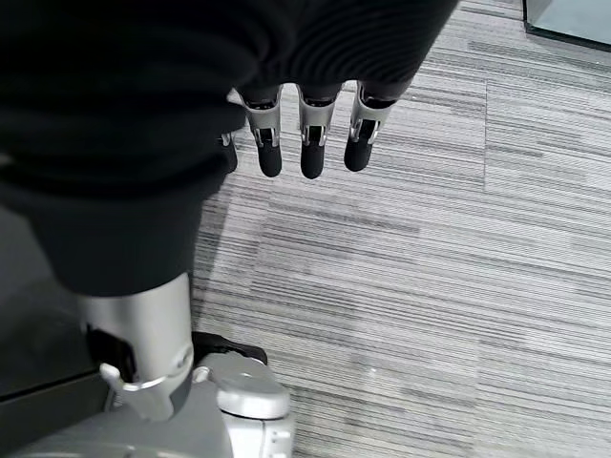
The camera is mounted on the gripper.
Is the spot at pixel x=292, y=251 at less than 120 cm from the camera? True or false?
true
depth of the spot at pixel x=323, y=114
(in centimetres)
approx. 14.4 cm
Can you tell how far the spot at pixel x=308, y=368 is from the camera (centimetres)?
approx. 56.5 cm
